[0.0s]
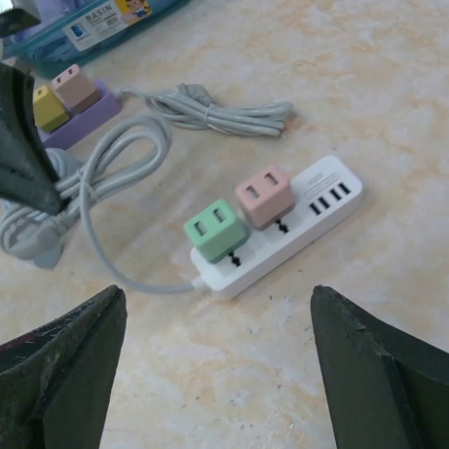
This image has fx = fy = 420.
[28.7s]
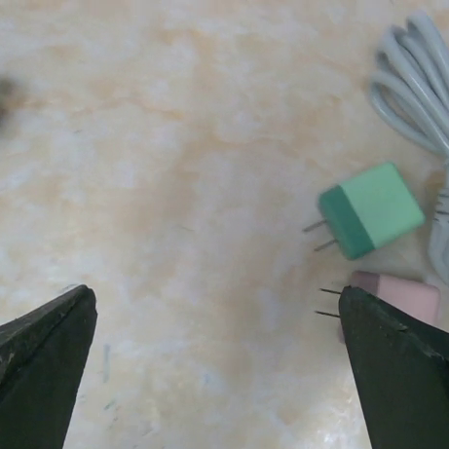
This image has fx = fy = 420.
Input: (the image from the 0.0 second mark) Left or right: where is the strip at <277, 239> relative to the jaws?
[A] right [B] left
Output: [A]
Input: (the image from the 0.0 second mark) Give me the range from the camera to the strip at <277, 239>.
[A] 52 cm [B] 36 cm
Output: [B]
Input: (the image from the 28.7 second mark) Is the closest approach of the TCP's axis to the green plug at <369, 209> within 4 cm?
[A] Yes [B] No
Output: [B]
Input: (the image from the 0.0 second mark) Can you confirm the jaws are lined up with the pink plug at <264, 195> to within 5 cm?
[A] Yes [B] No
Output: [B]
